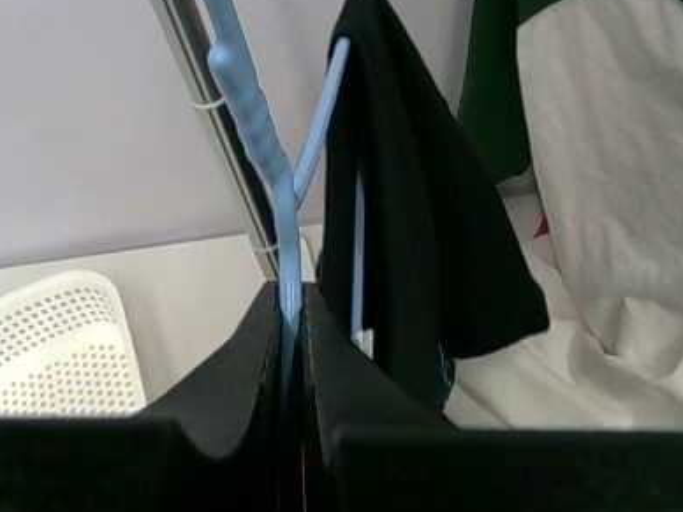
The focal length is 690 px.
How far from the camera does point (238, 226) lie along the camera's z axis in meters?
0.81

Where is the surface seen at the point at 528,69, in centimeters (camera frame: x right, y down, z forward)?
(13.8, -13.8, 51.0)

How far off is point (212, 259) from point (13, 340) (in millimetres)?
235

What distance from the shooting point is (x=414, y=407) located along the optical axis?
88 mm

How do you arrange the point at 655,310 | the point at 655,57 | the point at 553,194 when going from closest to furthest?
the point at 655,57 → the point at 655,310 → the point at 553,194

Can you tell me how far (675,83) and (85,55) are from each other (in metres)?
0.48

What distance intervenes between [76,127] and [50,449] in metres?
0.70

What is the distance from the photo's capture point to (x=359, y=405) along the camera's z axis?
0.09 m

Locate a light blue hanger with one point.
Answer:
(261, 134)

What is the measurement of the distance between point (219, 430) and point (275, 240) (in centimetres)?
38.1

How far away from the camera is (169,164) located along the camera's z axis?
28.41 inches

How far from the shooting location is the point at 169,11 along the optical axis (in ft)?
1.00

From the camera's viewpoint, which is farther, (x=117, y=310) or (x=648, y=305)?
(x=117, y=310)

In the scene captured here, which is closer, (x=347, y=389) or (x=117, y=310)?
(x=347, y=389)

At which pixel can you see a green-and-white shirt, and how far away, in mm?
(682,197), 426 mm

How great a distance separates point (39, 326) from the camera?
0.74m

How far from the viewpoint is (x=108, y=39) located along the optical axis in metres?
0.59

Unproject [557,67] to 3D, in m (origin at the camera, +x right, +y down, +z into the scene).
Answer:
(0.150, -0.132, 0.482)

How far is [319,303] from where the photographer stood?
0.451ft
